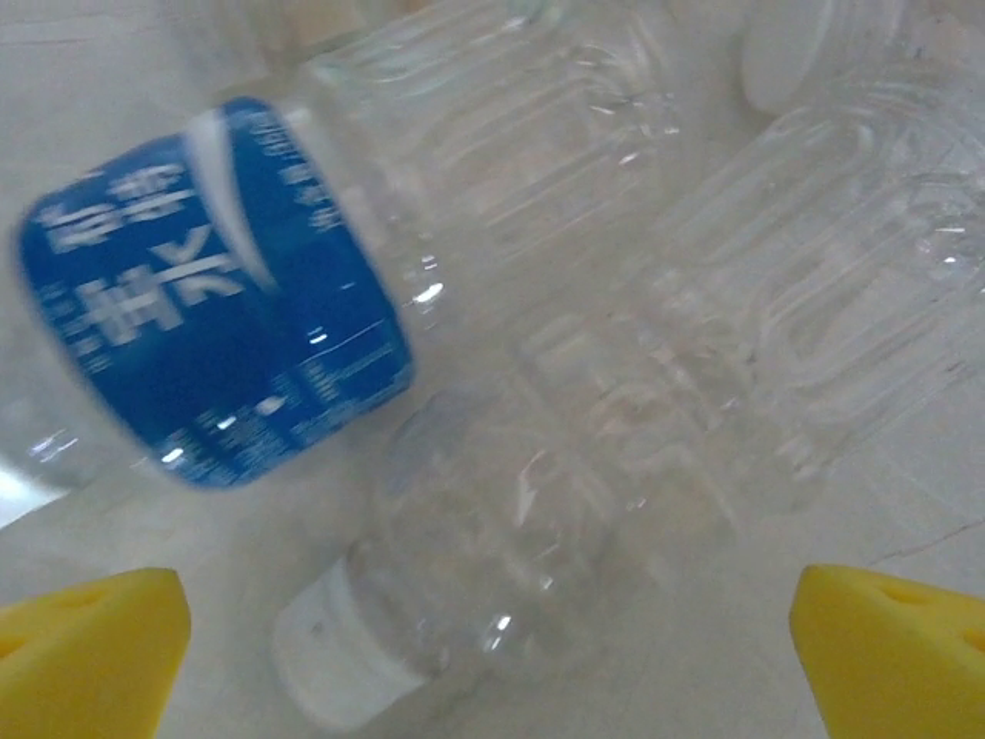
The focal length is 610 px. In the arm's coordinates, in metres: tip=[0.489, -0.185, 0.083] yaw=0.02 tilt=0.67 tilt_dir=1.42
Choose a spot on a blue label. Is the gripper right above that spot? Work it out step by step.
Blue label: at (200, 276)
Where the gripper would land: (478, 587)
Gap right in the picture ≈ -0.044 m
Gap up in the picture ≈ 0.048 m
Picture right, in the arm's axes = (cos(yaw), sin(yaw)) = (cos(0.02), sin(0.02)) = (1.000, 0.020)
Picture up, in the arm's axes = (-sin(yaw), cos(yaw)) = (-0.020, 1.000)
Move = gap right · picture right + gap up · picture up = -0.044 · (1.000, 0.020) + 0.048 · (-0.020, 1.000) = (-0.045, 0.047) m
Target = tip + move = (0.489, -0.185) + (-0.045, 0.047) = (0.444, -0.138) m
Distance to move = √((-0.045)² + 0.047²) = 0.065 m
Lined up (within 0.02 m)? 0.065 ≥ 0.02, so no
